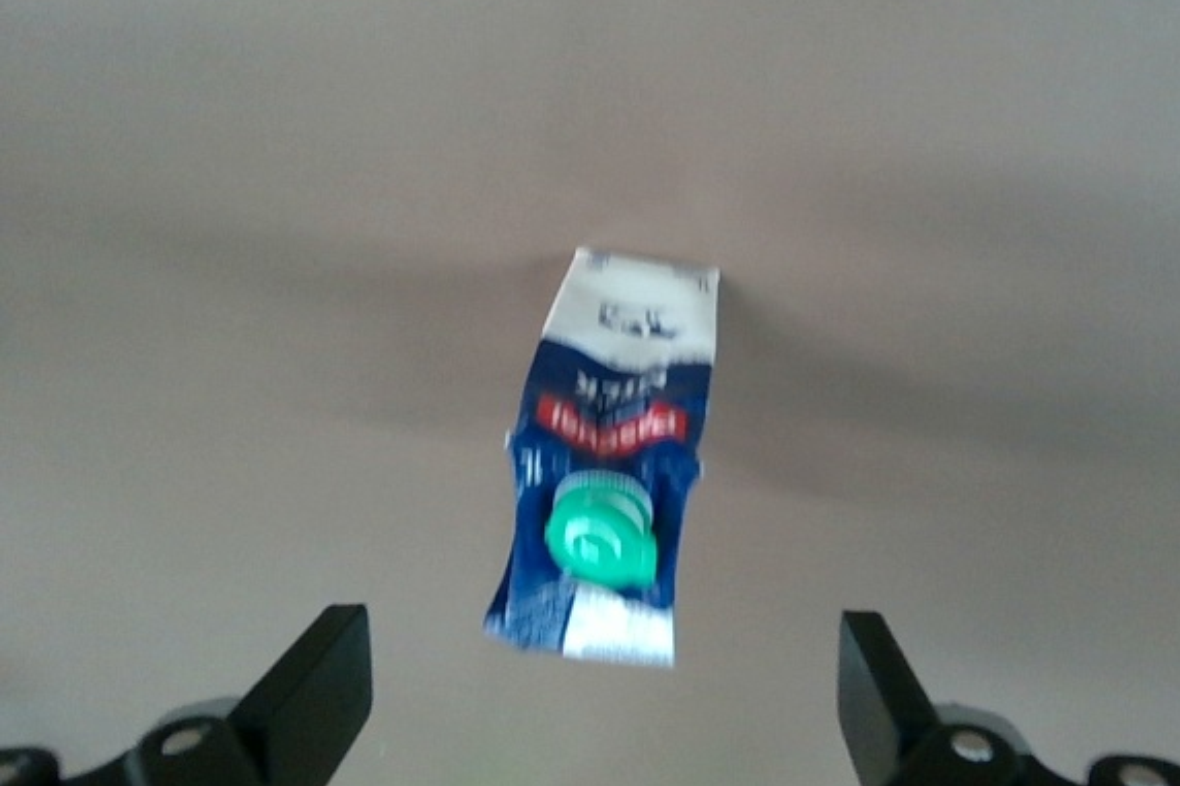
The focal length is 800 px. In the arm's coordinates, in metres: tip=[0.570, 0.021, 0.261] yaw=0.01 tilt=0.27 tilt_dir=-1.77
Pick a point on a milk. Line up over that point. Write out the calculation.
Milk: pixel (611, 459)
Spot straight below the gripper: (664, 287)
Offset right in the picture ≈ -0.011 m
Offset up in the picture ≈ -0.012 m
Picture right, in the arm's axes = (cos(yaw), sin(yaw)) = (cos(0.01), sin(0.01)) = (1.000, 0.010)
Picture up, in the arm's axes = (-sin(yaw), cos(yaw)) = (-0.010, 1.000)
Move = offset right * picture right + offset up * picture up = -0.011 * (1.000, 0.010) + (-0.012) * (-0.010, 1.000) = (-0.011, -0.012) m
Target = tip + move = (0.570, 0.021) + (-0.011, -0.012) = (0.559, 0.009) m
Distance to move = sqrt((-0.011)^2 + (-0.012)^2) = 0.016 m
Lined up to begin with (within 0.02 m)? 0.016 < 0.02, so yes
